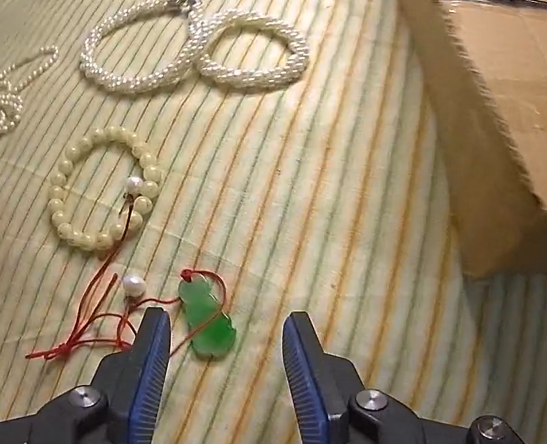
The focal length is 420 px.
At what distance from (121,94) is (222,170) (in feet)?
0.25

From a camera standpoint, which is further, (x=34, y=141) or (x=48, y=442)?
(x=34, y=141)

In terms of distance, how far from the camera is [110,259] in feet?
0.54

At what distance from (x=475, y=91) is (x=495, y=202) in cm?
3.2

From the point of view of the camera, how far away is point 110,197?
17.5 centimetres

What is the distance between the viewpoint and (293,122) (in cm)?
17.9

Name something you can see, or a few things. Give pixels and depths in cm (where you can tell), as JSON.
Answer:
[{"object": "green pendant", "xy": [208, 310], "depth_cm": 15.0}, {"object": "red cord", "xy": [96, 316]}]

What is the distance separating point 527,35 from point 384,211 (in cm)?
14.7

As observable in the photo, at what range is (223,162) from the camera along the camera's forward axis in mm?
175

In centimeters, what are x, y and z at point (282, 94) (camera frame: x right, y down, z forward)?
(0.5, -5.9, 18.7)

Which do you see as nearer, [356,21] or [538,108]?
[538,108]

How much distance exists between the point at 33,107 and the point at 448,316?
0.24m

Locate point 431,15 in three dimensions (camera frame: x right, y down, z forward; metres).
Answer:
(0.061, -0.075, 0.132)

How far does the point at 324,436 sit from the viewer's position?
70 mm

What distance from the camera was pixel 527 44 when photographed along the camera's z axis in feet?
0.61

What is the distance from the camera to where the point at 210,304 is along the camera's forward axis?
5.93 inches

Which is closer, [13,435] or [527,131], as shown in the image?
[13,435]

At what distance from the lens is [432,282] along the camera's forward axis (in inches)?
5.74
